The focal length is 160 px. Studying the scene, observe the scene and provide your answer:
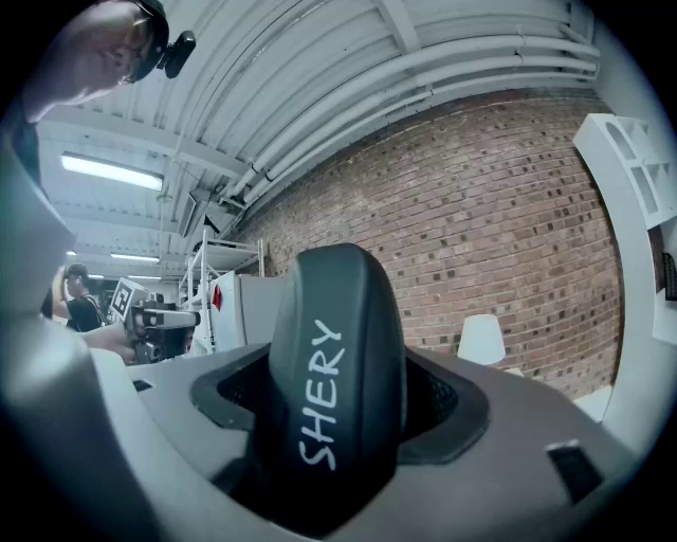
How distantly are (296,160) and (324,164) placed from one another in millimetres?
264

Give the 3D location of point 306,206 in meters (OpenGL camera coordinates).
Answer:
(-0.315, 0.571, -1.451)

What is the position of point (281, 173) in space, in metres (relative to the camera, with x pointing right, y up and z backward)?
(-0.566, 0.925, -1.394)

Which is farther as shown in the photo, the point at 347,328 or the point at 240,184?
the point at 240,184

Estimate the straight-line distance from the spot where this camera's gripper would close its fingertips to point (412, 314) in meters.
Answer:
0.91

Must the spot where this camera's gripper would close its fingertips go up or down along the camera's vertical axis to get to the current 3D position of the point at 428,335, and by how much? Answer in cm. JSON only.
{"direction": "down", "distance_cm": 34.0}

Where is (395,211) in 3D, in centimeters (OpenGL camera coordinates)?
(36.5, 36.5, -98.3)

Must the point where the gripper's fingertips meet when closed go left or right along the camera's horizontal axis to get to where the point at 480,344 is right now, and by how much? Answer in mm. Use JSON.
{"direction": "right", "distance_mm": 591}

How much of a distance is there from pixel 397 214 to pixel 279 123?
1459mm

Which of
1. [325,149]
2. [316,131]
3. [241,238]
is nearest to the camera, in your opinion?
[316,131]

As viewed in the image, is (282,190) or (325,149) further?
(282,190)

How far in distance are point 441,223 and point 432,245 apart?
0.455 ft

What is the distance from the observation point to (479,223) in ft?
2.30

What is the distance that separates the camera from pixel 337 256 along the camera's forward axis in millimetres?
97

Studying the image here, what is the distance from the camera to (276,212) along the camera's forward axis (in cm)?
171.8

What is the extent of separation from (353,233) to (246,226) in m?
1.82

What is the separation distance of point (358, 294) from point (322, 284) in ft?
0.07

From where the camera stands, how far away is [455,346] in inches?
28.32

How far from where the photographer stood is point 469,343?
543 mm

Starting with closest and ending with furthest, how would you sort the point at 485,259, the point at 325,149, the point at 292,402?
the point at 292,402 → the point at 485,259 → the point at 325,149

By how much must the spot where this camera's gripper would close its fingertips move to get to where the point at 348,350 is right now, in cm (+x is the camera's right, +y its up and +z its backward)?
(1.1, 1.9, 4.7)

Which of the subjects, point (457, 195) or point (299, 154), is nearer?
point (457, 195)

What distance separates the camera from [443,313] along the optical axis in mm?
779

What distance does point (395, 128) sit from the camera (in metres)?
1.01

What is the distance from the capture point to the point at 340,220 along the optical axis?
1217 mm

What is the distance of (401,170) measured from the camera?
97.1cm

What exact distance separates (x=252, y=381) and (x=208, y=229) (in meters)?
2.42
